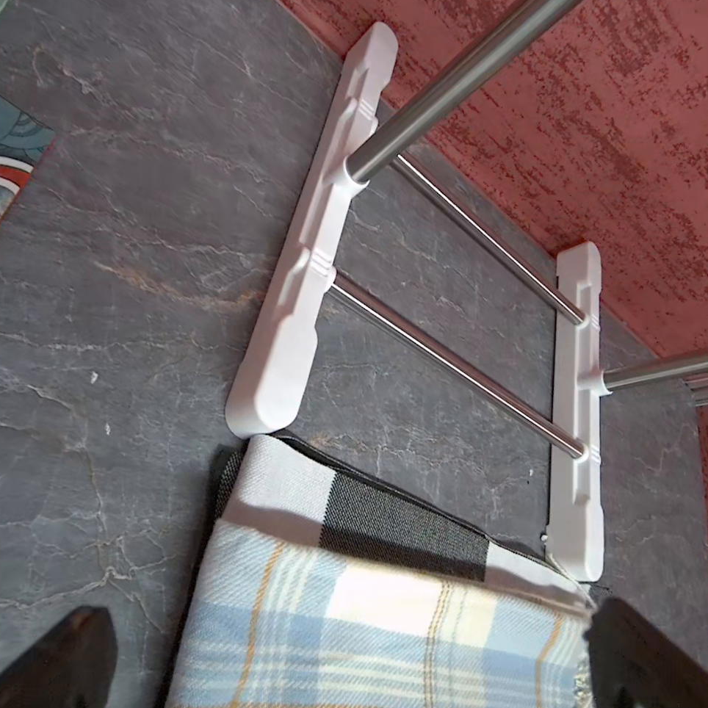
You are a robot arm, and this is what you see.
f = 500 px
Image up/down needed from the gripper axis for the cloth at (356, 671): down
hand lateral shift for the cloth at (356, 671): 0.005 m to the right
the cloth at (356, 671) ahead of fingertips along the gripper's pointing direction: 0.132 m
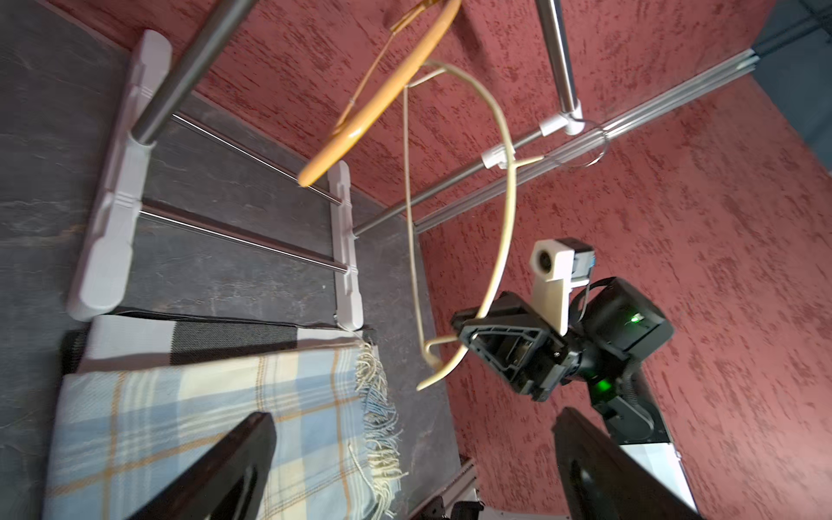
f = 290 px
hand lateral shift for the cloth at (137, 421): 0.280 m to the left
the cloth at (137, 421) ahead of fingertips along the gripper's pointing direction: 0.131 m
